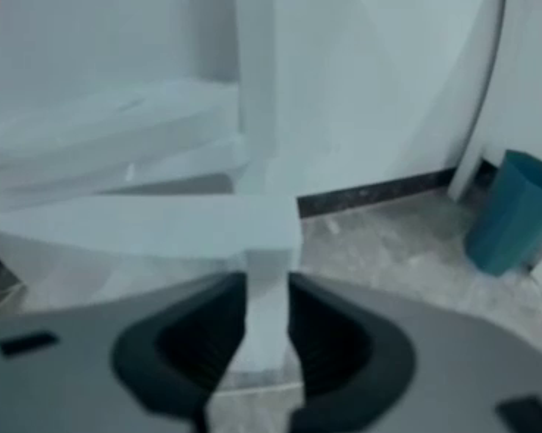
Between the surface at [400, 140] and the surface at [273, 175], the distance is 0.366 m.
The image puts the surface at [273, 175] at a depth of 0.516 m.
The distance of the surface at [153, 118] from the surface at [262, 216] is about 0.077 m.
